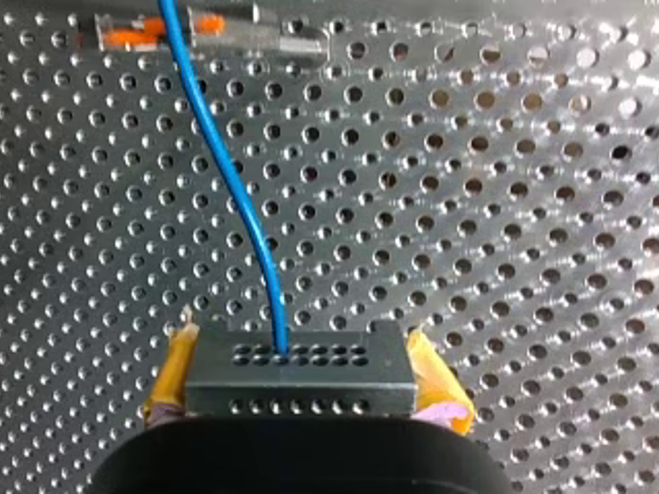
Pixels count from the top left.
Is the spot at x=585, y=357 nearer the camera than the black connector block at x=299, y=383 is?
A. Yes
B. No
B.
